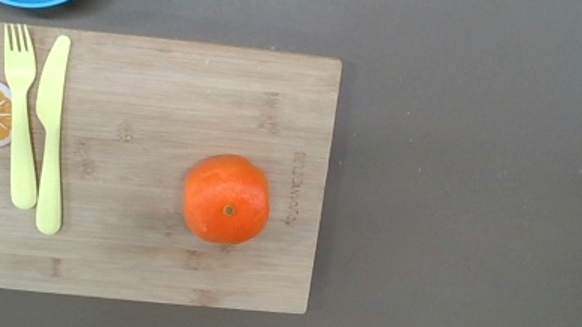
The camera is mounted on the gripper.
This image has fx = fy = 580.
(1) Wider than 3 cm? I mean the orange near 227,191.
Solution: yes
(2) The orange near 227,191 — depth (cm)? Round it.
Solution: 46 cm
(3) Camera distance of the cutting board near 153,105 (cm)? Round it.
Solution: 50 cm
